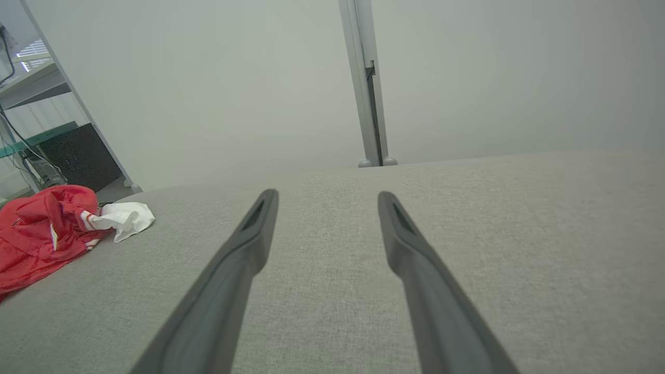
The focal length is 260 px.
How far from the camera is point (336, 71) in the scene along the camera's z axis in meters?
0.623

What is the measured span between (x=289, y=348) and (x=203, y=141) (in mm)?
796

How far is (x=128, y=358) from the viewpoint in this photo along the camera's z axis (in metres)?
0.207

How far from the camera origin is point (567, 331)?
0.516 feet

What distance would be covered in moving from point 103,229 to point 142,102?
58.3 centimetres

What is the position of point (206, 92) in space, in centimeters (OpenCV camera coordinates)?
(-36.5, -26.9, 73.3)

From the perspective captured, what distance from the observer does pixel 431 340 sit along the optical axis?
0.197ft

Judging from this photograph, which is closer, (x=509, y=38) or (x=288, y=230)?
(x=288, y=230)

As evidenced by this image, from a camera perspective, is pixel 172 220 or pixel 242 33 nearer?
pixel 172 220

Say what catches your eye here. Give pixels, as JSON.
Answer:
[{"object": "garment", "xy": [47, 229]}]

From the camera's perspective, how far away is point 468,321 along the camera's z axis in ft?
0.189

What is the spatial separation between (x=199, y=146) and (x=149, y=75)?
0.816 ft

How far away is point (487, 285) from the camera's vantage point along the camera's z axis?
196 millimetres

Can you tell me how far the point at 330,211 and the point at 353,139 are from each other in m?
0.417

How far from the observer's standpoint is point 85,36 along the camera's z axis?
2.387 ft

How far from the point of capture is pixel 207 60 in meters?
0.684

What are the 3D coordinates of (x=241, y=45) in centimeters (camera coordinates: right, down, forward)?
(-23.1, -35.7, 64.3)

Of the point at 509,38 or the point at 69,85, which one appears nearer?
the point at 509,38
